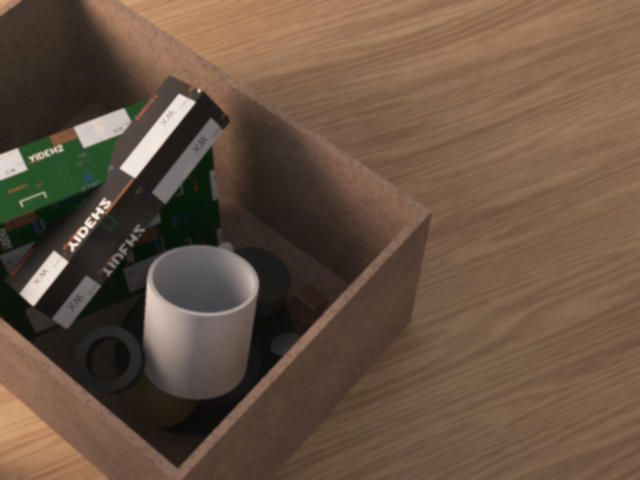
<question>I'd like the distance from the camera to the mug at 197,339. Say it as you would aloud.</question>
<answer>seventy-three centimetres</answer>
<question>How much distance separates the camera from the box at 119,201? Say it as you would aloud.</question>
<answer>seventy-four centimetres</answer>
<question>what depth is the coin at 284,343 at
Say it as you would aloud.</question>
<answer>eighty-five centimetres</answer>
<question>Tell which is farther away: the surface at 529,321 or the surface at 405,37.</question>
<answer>the surface at 405,37</answer>
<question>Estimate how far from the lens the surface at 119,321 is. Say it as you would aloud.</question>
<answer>eighty-nine centimetres</answer>
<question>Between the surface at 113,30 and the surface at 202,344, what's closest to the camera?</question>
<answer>the surface at 202,344</answer>
